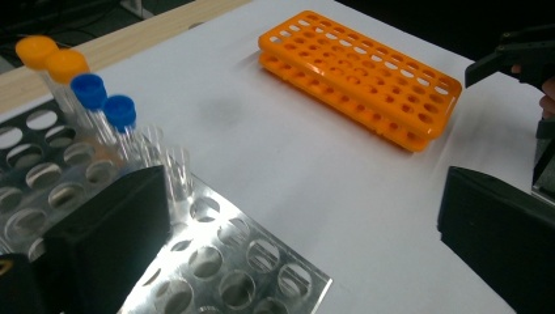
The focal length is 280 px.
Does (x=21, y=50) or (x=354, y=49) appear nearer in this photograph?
(x=21, y=50)

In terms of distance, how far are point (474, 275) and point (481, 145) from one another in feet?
0.60

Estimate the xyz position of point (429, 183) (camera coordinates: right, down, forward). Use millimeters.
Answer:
(171, 30, 313)

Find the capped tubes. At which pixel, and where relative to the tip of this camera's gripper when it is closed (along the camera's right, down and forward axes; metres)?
[98,109], offset (-0.119, -0.035, 0.059)

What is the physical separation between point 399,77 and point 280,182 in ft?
0.66

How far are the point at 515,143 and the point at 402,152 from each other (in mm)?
173

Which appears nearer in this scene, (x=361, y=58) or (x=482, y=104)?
(x=361, y=58)

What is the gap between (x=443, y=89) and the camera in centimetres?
35.1

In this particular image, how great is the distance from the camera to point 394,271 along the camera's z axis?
247mm

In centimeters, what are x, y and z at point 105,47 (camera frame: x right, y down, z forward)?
(-25.1, -16.0, 41.3)

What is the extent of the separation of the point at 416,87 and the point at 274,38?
188mm

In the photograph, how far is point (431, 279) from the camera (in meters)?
0.25

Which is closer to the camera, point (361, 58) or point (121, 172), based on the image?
point (121, 172)

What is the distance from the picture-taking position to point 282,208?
0.27 m

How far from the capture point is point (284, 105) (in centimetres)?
35.8

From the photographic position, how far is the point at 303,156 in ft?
1.02

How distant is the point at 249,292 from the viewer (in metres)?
0.15

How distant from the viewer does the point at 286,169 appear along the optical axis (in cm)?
29.8
